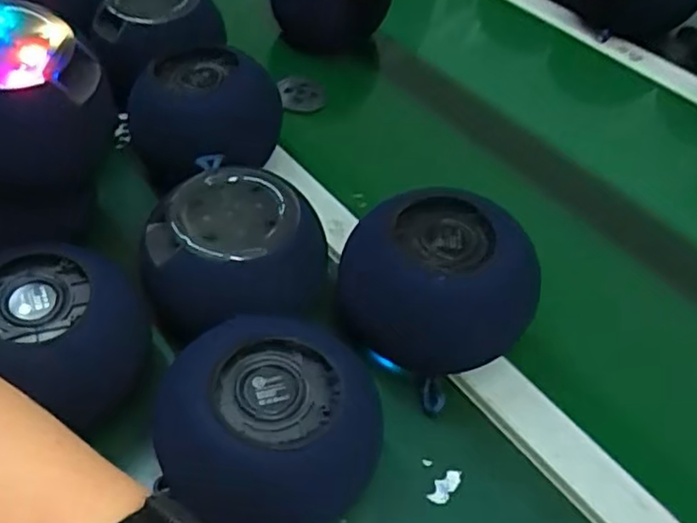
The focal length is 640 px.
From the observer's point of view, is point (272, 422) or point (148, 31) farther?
point (148, 31)

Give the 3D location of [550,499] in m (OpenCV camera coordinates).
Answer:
(0.126, 0.154, 0.423)

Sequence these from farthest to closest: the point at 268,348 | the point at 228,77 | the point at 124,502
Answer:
1. the point at 228,77
2. the point at 268,348
3. the point at 124,502

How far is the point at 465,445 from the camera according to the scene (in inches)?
17.37

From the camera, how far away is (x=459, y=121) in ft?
2.324

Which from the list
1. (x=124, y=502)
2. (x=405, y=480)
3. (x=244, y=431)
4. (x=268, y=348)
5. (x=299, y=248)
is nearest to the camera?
(x=124, y=502)

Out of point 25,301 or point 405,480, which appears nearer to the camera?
point 25,301

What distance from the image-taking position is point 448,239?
0.440 metres

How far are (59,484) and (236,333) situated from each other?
0.167 metres

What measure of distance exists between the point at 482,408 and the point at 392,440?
72mm

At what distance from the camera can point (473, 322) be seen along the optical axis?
44.3 centimetres

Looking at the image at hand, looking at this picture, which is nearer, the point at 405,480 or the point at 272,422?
the point at 272,422

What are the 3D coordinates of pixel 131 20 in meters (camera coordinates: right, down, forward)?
(-0.216, -0.234, 0.620)

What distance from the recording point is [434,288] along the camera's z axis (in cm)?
44.0

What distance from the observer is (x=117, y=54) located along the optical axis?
0.620m

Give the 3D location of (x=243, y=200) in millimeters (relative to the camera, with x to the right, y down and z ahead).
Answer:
(-76, -41, 446)

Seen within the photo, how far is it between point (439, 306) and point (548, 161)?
0.885 ft

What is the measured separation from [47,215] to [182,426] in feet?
0.676

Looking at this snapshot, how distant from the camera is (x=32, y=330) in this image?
36.2 cm

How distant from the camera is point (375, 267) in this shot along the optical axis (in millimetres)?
448

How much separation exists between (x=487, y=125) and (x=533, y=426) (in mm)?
341

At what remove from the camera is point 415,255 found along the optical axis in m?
0.441
